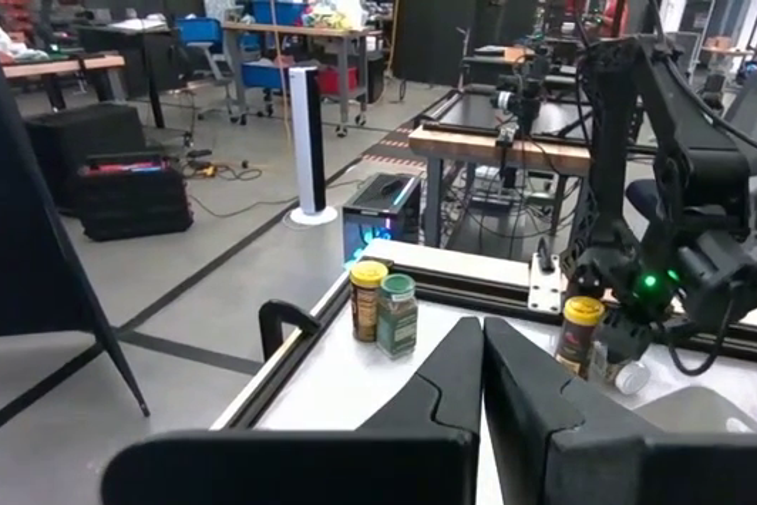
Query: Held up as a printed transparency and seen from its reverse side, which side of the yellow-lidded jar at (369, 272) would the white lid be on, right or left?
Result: Left
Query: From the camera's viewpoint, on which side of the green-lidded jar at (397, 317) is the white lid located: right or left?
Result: Right
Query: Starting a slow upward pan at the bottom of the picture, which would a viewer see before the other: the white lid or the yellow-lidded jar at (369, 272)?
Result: The white lid
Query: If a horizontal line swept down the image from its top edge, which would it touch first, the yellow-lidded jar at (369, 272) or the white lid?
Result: The yellow-lidded jar
